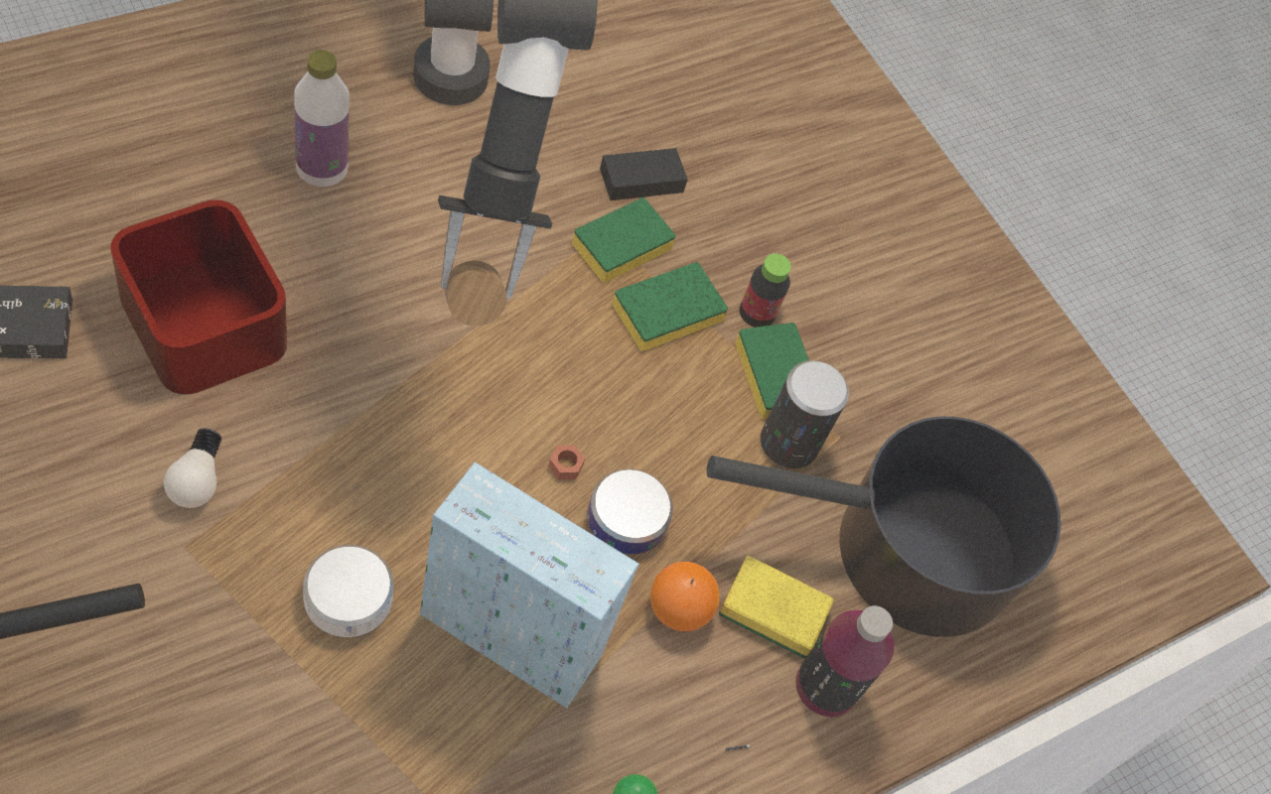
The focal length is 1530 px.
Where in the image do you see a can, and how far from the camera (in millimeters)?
(348, 591), 1458 millimeters

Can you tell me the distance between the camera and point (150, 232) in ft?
5.18

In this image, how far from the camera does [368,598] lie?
57.39 inches

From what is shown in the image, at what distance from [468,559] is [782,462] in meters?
0.43

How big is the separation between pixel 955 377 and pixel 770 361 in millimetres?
229

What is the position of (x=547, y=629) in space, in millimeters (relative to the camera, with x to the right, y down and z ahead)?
(-78, 207, 1363)

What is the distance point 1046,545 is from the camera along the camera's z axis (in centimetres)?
155.6

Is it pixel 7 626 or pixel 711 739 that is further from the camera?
pixel 711 739

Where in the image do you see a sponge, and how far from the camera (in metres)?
(623,239), 1.744 metres

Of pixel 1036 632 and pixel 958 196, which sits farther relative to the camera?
pixel 958 196

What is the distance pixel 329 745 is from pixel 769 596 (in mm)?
452

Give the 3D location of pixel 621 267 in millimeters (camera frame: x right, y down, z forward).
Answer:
(-16, -146, 1735)

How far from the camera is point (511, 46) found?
1.26 m

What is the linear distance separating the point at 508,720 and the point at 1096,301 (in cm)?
169.6

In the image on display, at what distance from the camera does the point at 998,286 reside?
1840mm

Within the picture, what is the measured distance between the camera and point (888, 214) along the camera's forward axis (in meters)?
1.87

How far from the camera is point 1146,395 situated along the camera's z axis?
2.68 m

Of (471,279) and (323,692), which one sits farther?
(323,692)

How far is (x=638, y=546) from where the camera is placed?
1.55 m
